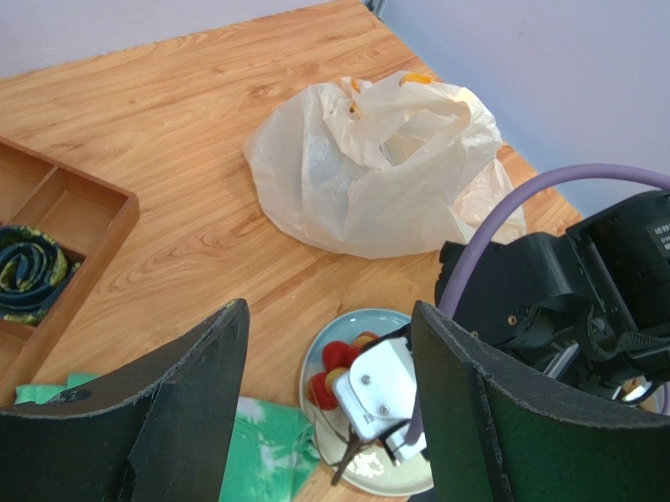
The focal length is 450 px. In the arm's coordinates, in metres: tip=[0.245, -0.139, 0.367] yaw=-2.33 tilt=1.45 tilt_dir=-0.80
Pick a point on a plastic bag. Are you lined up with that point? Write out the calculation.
Plastic bag: at (370, 154)
Going straight down, the gripper lands at: (227, 464)
Offset right in the picture ~ 0.078 m
Offset up in the picture ~ 0.234 m
Picture right, in the arm's axes = (cos(yaw), sin(yaw)) = (cos(-2.33), sin(-2.33)) = (-0.688, -0.725)
Picture up, in the arm's axes = (-sin(yaw), cos(yaw)) = (0.725, -0.688)
Move = offset right * picture right + offset up * picture up = 0.078 * (-0.688, -0.725) + 0.234 * (0.725, -0.688) = (0.116, -0.218) m
New position = tip + move = (0.245, -0.139) + (0.116, -0.218) = (0.361, -0.357) m
Length of the move = sqrt(0.116**2 + (-0.218)**2) = 0.247 m
Lined up (within 0.02 m)? 0.247 >= 0.02, so no
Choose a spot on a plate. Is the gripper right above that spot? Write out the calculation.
Plate: at (373, 475)
Going straight down, the gripper lands at: (227, 464)
Offset right in the picture ~ 0.150 m
Offset up in the picture ~ -0.004 m
Picture right, in the arm's axes = (cos(yaw), sin(yaw)) = (cos(-2.33), sin(-2.33)) = (-0.688, -0.725)
Picture up, in the arm's axes = (-sin(yaw), cos(yaw)) = (0.725, -0.688)
Move = offset right * picture right + offset up * picture up = 0.150 * (-0.688, -0.725) + (-0.004) * (0.725, -0.688) = (-0.106, -0.106) m
New position = tip + move = (0.245, -0.139) + (-0.106, -0.106) = (0.139, -0.245) m
Length of the move = sqrt((-0.106)**2 + (-0.106)**2) = 0.150 m
Lined up (within 0.02 m)? 0.150 >= 0.02, so no
